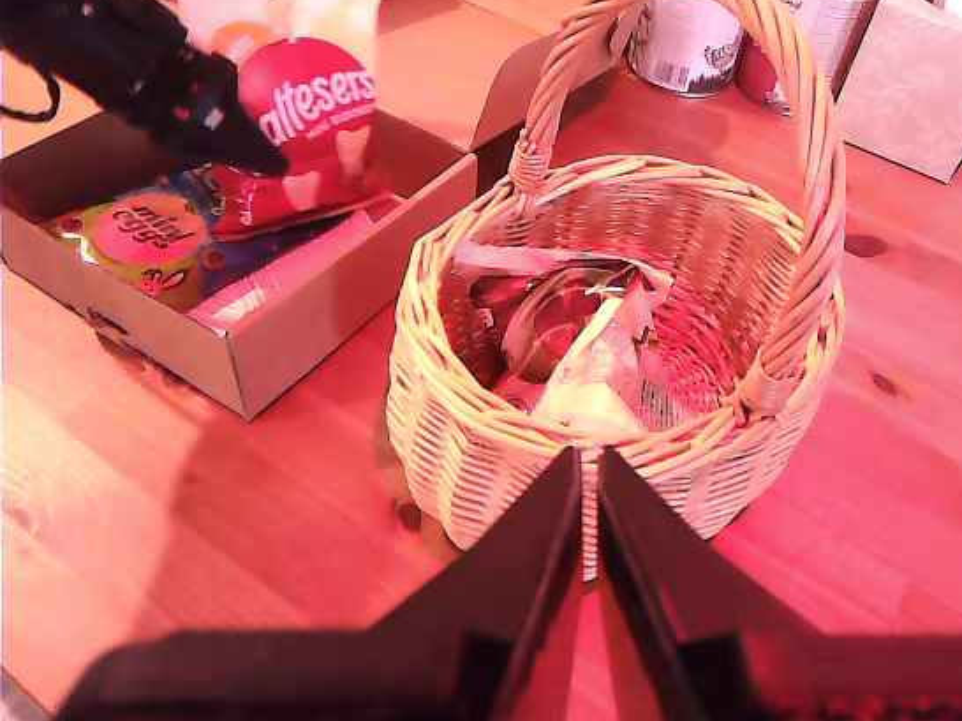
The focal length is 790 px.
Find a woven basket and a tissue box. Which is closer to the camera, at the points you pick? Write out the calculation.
Woven basket: pixel (749, 318), depth ≈ 46.8 cm
Tissue box: pixel (929, 74), depth ≈ 62.5 cm
Depths: 46.8 < 62.5
Closer: woven basket
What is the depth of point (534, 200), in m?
0.397
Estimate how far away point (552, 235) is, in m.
0.424
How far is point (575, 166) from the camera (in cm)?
40.8
